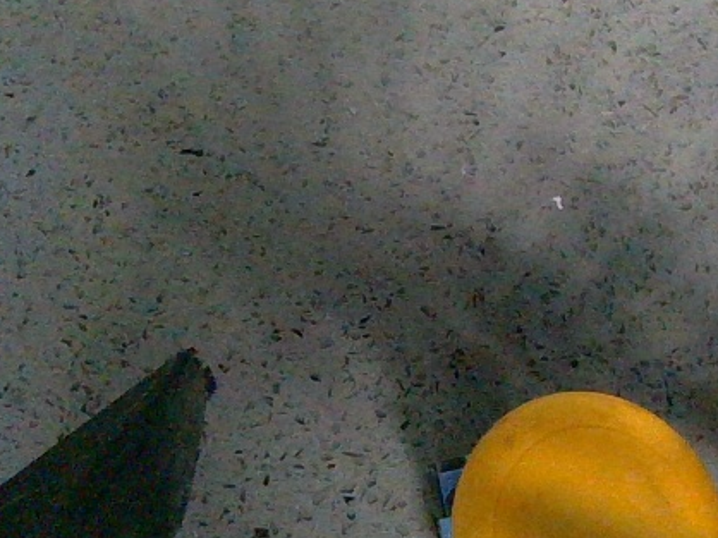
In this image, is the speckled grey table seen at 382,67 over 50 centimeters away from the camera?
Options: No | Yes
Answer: No
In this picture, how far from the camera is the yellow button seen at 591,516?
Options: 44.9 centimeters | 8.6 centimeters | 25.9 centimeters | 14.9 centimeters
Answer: 8.6 centimeters
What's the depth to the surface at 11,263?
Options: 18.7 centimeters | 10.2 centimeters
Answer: 18.7 centimeters
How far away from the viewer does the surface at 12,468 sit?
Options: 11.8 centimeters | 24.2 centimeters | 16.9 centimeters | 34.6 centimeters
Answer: 16.9 centimeters
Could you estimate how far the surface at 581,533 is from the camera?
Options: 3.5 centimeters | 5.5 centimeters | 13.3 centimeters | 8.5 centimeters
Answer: 8.5 centimeters
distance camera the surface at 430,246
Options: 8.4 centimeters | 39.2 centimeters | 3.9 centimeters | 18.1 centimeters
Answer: 18.1 centimeters
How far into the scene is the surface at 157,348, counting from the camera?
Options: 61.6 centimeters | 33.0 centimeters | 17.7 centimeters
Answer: 17.7 centimeters
